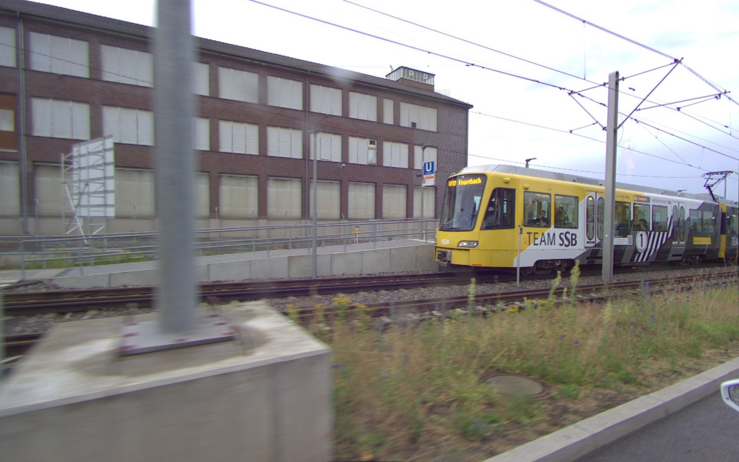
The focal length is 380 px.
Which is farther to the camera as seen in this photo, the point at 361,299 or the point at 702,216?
the point at 702,216

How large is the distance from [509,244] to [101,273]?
11.9 m

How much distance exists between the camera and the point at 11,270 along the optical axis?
378 inches

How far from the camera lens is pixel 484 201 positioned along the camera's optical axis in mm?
12124

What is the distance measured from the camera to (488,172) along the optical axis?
12.2m

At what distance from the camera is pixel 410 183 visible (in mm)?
42238

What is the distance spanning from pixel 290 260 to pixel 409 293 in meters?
4.55

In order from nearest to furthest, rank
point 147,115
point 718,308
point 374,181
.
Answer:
point 147,115
point 718,308
point 374,181

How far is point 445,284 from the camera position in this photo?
11351 millimetres

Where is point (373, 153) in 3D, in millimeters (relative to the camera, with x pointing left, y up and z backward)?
(-109, 8178, -39923)

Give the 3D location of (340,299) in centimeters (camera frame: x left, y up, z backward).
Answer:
(75, -146, -870)

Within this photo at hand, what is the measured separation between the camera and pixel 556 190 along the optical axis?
13758 millimetres

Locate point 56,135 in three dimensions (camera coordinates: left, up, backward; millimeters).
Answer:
(22710, 6780, -27240)

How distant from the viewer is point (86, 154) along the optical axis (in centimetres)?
1390

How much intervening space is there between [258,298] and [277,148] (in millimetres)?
28487

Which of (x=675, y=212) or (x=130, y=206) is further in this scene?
(x=130, y=206)

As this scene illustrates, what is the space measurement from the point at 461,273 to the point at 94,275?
34.9ft

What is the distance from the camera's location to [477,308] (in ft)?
28.1

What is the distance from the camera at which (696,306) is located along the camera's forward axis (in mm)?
6685

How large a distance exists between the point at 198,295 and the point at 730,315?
33.0ft

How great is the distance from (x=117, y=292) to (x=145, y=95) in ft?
24.6

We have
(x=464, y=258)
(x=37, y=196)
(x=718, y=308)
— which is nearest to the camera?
(x=718, y=308)

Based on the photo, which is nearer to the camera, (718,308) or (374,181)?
(718,308)
